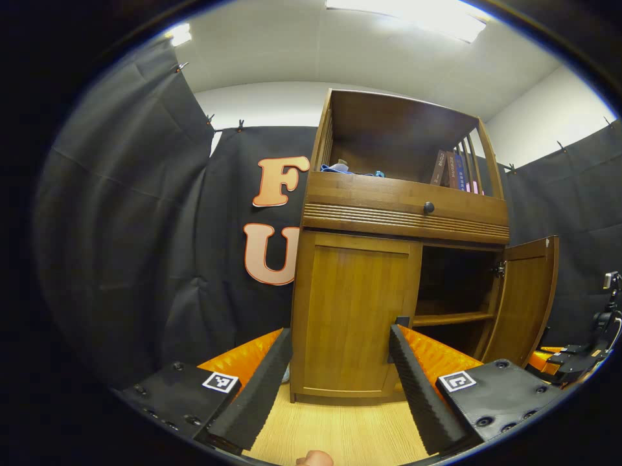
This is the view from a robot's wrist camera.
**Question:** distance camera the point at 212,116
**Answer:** 104.7 centimetres.

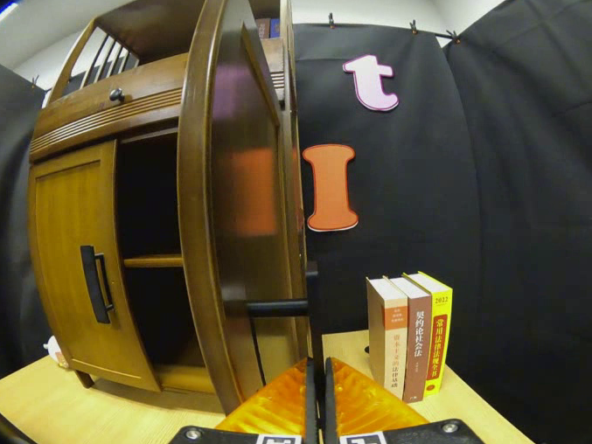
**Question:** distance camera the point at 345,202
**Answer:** 94.5 centimetres.

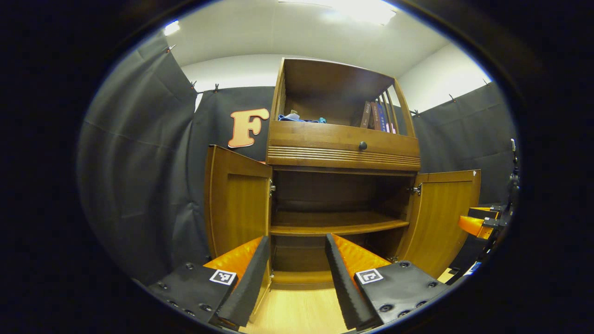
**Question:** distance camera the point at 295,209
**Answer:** 76.7 centimetres.

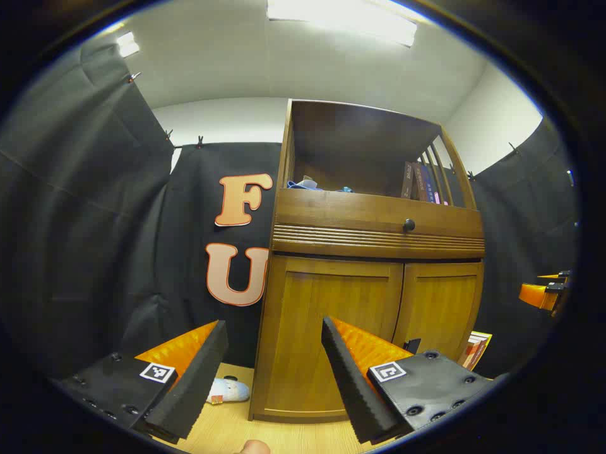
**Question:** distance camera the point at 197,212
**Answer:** 94.1 centimetres.

